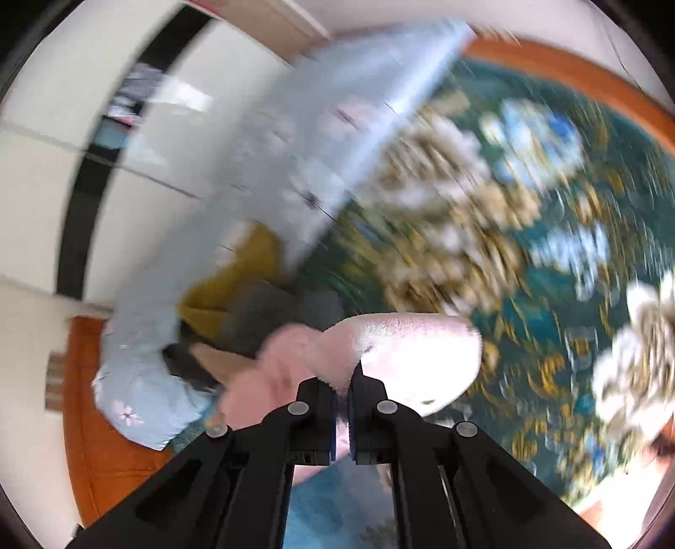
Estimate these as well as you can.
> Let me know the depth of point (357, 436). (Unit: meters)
0.074 meters.
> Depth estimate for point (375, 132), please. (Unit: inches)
18.4 inches.
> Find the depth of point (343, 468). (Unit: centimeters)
37.3 centimeters.
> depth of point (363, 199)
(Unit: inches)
19.1 inches.
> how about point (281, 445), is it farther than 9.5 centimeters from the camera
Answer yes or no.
No.
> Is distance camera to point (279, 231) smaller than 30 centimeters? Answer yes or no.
No.
